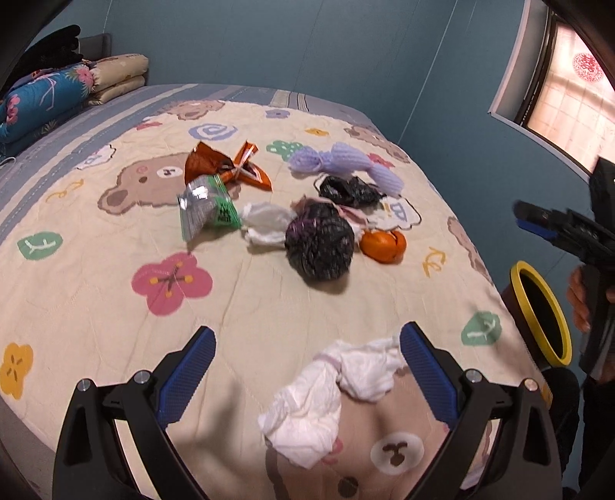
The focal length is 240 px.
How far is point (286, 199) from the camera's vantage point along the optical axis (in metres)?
0.345

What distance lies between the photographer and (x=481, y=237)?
0.755m

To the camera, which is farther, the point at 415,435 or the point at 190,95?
the point at 190,95

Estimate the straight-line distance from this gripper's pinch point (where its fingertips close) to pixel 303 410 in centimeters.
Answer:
6.2

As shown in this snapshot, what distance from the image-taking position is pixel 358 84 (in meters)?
1.285

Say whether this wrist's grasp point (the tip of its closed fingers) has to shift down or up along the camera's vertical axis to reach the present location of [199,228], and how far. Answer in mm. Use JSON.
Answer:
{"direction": "up", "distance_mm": 70}

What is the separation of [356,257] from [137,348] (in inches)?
10.17

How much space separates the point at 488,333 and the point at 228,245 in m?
0.354

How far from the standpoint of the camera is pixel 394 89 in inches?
50.23

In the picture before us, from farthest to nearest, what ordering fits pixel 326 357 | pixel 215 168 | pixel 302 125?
pixel 302 125
pixel 215 168
pixel 326 357

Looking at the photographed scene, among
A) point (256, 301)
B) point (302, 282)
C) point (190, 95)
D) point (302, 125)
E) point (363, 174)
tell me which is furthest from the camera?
point (190, 95)

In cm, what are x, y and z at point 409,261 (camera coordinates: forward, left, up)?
(31.0, -14.3, 0.0)

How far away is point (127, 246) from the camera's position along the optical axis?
21.3cm

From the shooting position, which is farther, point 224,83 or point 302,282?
point 224,83

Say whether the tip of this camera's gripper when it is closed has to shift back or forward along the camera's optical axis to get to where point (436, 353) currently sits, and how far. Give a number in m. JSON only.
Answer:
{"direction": "back", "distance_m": 0.050}

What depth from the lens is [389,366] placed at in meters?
0.172

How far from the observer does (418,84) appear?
3.970ft

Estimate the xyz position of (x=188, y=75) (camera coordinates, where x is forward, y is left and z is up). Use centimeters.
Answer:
(118.6, 89.3, 139.3)

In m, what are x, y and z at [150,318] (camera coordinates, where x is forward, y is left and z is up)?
(0.167, 0.134, -0.049)

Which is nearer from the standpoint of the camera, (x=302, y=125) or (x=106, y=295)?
(x=106, y=295)

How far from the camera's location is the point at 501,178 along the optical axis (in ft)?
2.133

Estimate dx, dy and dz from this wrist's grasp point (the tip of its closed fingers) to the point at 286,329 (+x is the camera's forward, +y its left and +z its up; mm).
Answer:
(71, 18, -25)

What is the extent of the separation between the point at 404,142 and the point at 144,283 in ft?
5.960

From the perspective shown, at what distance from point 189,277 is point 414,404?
0.240 meters

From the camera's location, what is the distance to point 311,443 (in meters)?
0.117

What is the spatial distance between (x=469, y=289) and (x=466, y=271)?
0.127ft

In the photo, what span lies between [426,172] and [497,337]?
1.234 m
